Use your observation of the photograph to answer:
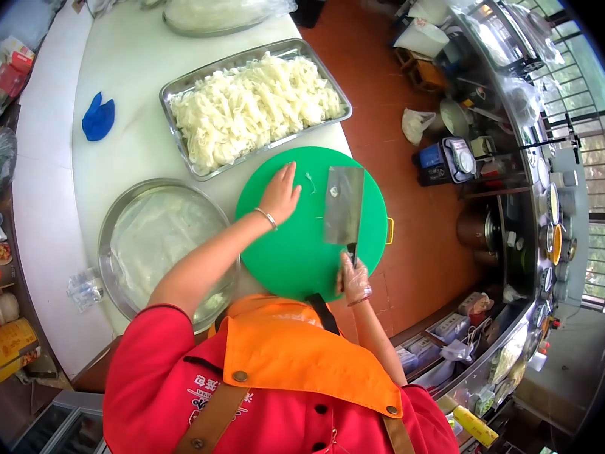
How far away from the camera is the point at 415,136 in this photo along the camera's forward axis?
1.502 metres

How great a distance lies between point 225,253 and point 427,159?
149.5 cm

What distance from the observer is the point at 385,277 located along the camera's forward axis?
1.728m

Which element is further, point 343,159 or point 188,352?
point 343,159

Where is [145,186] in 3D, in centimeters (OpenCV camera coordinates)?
(-43.5, -11.7, 53.3)

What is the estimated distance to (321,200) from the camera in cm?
59.3

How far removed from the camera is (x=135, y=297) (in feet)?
1.696

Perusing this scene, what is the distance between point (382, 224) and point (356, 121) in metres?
1.463

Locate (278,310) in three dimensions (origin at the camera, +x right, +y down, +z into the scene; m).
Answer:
(-0.046, 0.162, 0.430)

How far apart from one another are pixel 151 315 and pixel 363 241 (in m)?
0.498

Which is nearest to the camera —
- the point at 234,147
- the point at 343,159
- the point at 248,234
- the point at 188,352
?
the point at 188,352

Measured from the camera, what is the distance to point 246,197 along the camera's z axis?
0.556m

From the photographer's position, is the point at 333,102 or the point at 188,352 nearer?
the point at 188,352

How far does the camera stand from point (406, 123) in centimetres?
151.7

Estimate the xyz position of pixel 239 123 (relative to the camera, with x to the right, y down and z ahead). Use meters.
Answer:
(-0.157, -0.264, 0.533)

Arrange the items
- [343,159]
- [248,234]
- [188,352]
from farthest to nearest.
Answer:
[343,159] → [248,234] → [188,352]

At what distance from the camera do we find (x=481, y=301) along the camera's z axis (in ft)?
4.460

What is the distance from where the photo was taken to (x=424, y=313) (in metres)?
1.565

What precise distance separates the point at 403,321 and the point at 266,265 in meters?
1.415

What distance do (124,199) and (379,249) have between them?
0.740 meters

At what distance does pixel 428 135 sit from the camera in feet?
4.921

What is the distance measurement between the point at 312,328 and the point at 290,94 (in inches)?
22.90
